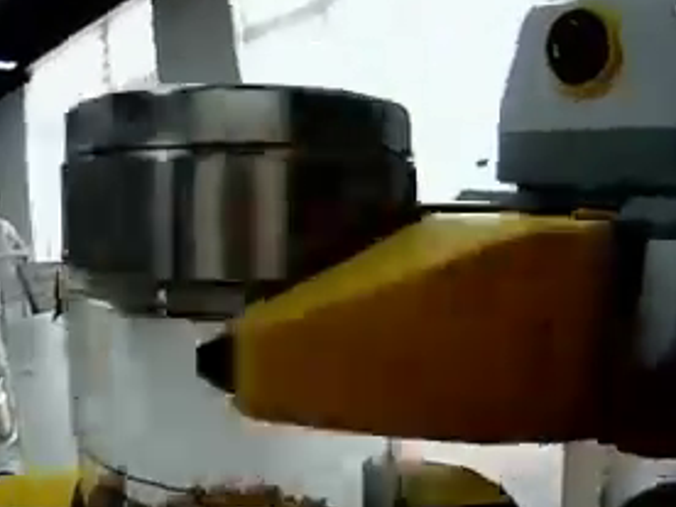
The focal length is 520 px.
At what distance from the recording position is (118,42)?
10.538 ft

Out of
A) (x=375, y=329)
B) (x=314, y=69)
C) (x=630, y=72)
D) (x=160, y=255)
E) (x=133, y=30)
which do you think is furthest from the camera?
(x=133, y=30)

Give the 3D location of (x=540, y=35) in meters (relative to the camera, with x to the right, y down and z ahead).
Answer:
(0.066, -0.066, 0.142)

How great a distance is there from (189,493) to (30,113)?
15.267 ft

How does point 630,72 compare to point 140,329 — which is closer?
point 140,329

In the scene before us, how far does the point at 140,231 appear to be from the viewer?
70 mm

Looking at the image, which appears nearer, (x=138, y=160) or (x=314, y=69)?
(x=138, y=160)

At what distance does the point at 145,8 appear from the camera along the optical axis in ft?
10.050

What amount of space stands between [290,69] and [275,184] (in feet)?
9.171

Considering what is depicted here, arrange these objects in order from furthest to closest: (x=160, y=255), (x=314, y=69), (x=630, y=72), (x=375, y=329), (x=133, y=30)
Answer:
(x=133, y=30) > (x=314, y=69) > (x=630, y=72) > (x=160, y=255) > (x=375, y=329)

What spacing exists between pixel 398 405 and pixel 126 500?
0.055m

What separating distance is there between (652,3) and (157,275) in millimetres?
142

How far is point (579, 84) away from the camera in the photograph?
0.438ft

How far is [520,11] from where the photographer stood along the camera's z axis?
210.6cm

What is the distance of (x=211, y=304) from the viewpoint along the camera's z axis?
0.072 metres

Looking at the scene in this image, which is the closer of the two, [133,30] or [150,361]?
[150,361]

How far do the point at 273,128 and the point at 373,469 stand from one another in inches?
2.32

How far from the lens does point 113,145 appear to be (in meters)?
0.069

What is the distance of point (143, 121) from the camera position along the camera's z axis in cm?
6.8

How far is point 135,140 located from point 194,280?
2.2 centimetres

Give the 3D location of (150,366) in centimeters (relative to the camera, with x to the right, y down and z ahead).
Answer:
(-2.8, 1.8, 7.4)

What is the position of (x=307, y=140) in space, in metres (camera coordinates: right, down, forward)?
(-0.004, -0.016, 0.071)

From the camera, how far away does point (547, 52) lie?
0.140 meters
